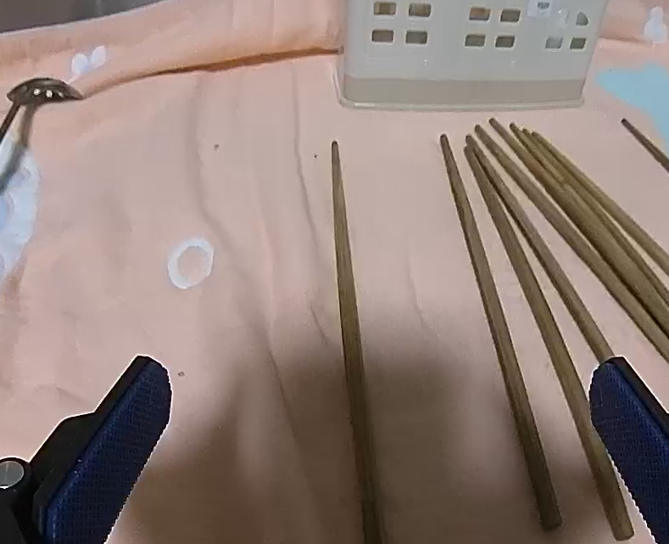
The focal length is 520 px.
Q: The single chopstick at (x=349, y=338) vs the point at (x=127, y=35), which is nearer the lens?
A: the single chopstick at (x=349, y=338)
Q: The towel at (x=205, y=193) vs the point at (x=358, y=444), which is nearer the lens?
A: the point at (x=358, y=444)
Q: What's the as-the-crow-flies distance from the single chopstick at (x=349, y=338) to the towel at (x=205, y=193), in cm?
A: approx. 12.1 centimetres
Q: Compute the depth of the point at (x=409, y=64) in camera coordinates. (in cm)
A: approx. 32.3 centimetres
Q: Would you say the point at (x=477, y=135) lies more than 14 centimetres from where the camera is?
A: yes
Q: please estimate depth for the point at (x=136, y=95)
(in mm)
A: approx. 342 millimetres
